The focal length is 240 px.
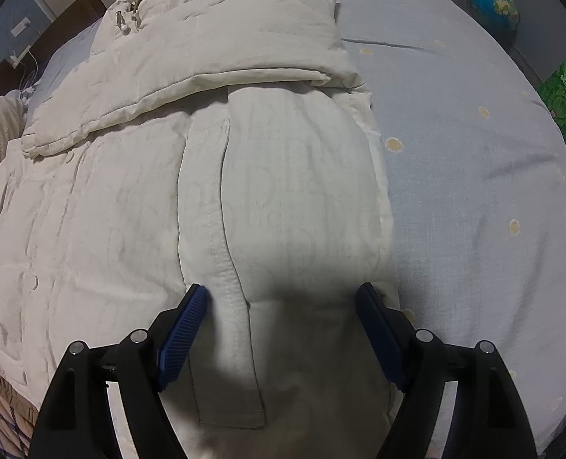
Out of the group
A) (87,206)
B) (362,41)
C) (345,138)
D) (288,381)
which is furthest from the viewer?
(362,41)

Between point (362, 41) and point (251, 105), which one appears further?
point (362, 41)

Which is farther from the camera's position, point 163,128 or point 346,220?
point 163,128

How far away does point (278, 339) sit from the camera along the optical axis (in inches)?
3.97

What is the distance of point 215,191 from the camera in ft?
0.384

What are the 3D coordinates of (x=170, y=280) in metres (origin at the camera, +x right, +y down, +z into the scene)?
(-0.057, 0.026, 0.111)

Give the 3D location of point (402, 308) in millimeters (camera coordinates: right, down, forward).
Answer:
(66, 44, 115)

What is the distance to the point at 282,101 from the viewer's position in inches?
5.12

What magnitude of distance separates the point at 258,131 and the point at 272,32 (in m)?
0.083

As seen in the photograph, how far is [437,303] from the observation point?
0.369 ft

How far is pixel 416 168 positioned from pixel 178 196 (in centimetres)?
14.6

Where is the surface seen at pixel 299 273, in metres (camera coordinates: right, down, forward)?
(0.007, 0.019, 0.103)

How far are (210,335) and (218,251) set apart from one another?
41 mm

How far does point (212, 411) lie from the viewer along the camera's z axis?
0.092 m

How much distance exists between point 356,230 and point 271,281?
4.6cm

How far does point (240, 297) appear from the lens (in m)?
0.106

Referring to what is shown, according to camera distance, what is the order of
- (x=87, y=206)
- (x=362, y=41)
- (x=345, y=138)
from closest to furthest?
(x=345, y=138), (x=87, y=206), (x=362, y=41)

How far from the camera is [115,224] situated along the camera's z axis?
0.125 m

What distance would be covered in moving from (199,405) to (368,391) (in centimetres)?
8.5

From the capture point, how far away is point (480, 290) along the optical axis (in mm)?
108

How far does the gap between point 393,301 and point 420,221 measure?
0.173ft

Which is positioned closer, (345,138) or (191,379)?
(191,379)

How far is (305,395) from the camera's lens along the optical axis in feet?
0.303
